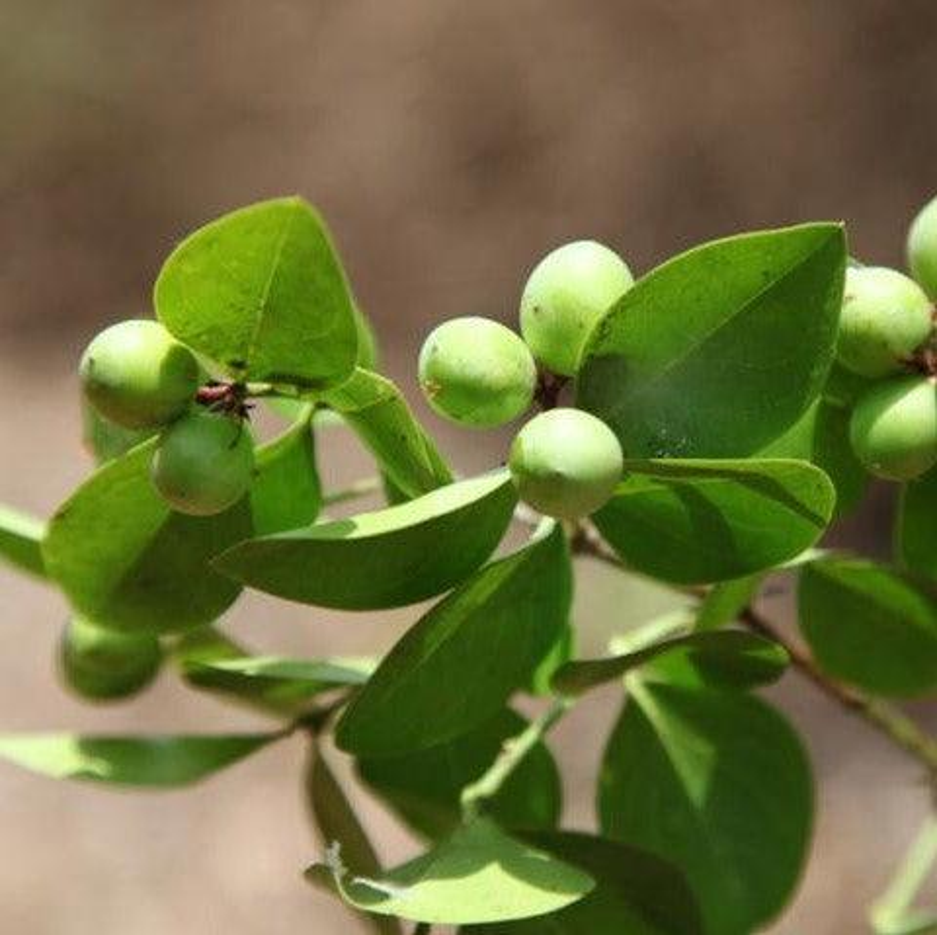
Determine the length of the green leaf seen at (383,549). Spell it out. Thirty-three millimetres
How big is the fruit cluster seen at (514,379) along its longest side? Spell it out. Twenty-eight millimetres
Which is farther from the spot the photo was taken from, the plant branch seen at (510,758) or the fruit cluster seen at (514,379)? The plant branch
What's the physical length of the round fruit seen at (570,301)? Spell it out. Fifteen millimetres
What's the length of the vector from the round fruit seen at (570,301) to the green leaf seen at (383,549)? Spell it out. Thirty-five millimetres
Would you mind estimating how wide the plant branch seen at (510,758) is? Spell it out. Three millimetres
